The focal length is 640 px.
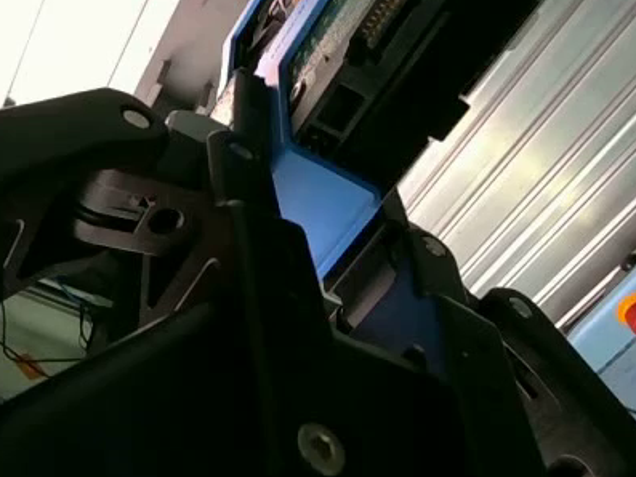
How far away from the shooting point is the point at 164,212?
108 mm

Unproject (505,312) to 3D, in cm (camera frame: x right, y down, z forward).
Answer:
(3.5, 1.4, 12.3)

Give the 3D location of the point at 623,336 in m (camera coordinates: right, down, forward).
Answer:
(0.258, 0.082, 0.570)

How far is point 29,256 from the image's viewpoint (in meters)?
0.096

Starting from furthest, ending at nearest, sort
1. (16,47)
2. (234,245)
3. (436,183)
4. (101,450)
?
1. (436,183)
2. (16,47)
3. (234,245)
4. (101,450)

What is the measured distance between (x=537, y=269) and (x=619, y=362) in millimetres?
110

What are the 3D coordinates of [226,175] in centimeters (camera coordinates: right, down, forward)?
(-1.5, -1.1, 10.4)

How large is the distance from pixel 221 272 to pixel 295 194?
43 mm

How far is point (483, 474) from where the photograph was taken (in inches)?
3.08

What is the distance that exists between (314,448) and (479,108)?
0.444 meters

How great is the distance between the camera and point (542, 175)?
51.9 cm

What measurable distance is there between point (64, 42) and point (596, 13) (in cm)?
37.2

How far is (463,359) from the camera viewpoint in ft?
0.312

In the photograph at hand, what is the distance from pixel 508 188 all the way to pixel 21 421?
0.502 meters

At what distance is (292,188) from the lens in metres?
0.130

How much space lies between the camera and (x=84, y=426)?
6.3cm

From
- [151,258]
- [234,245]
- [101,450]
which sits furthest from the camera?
[151,258]

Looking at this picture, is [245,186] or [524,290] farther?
[524,290]

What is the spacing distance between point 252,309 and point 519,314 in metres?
0.062

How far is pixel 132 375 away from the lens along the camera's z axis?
7.1 centimetres

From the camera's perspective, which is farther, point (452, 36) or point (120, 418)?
point (452, 36)

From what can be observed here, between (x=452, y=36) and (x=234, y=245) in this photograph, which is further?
(x=452, y=36)

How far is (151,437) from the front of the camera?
0.066 meters
